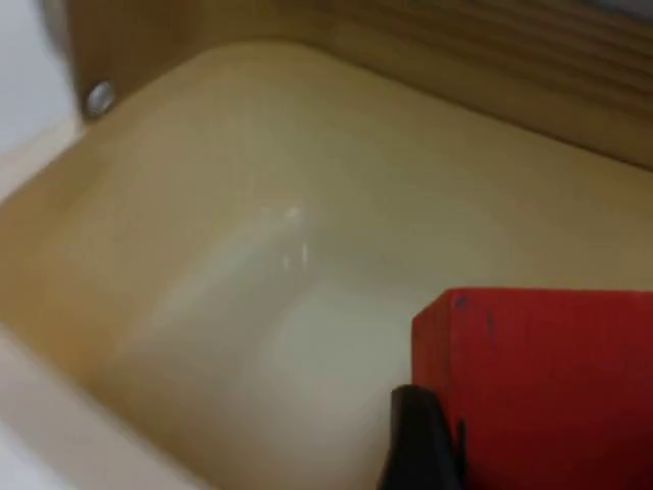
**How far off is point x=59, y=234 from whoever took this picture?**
Roughly 11.3 inches.

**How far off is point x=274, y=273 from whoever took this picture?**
Roughly 15.3 inches.

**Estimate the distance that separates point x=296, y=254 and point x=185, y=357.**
Roughly 3.8 inches.

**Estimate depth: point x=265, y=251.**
Roughly 15.7 inches.

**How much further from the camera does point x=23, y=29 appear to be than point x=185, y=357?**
Roughly 10.6 inches.

